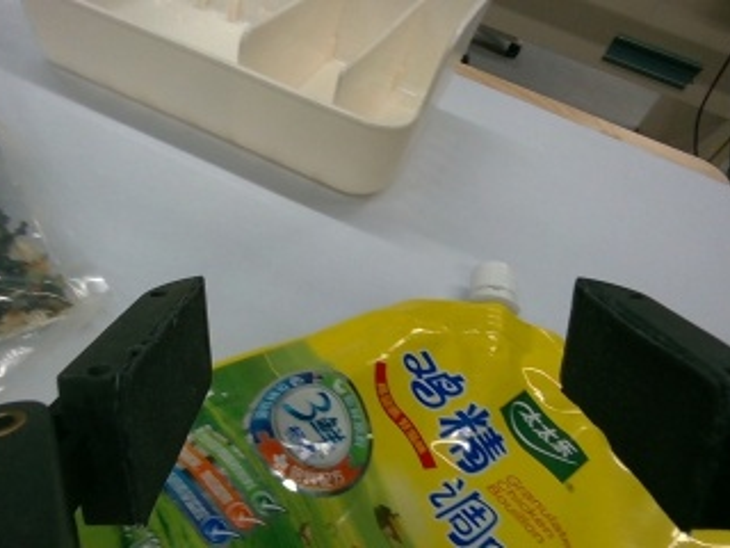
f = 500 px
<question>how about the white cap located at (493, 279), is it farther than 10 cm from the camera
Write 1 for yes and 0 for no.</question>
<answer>1</answer>
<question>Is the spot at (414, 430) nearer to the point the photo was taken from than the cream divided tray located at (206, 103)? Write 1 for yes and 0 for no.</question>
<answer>1</answer>
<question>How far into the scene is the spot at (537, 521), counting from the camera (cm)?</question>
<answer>That's 15.8 cm.</answer>
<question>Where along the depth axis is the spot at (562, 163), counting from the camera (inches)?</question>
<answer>It's roughly 12.9 in from the lens.</answer>
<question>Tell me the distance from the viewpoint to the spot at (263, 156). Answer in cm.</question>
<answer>The camera is 25.0 cm from the spot at (263, 156).</answer>
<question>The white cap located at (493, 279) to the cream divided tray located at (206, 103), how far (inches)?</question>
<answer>6.3 in or so.</answer>
